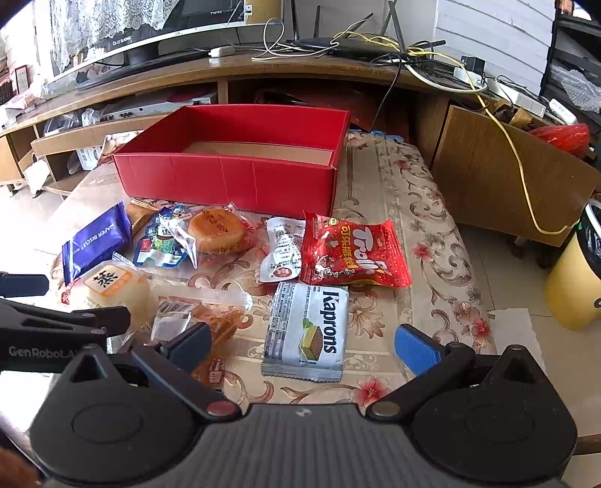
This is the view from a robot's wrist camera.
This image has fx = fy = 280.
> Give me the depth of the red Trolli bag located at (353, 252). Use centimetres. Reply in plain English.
Roughly 25.2 centimeters.
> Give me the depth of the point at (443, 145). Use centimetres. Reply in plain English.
Roughly 41.6 centimeters.
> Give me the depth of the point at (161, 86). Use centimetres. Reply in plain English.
Roughly 39.0 centimeters.
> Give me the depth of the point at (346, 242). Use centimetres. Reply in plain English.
Roughly 25.0 centimeters.
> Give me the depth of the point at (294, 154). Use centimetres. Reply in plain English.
Roughly 39.9 centimeters.
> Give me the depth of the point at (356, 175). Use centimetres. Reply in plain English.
Roughly 36.6 centimeters.
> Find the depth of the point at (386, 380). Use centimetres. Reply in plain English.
It's roughly 19.1 centimeters from the lens.
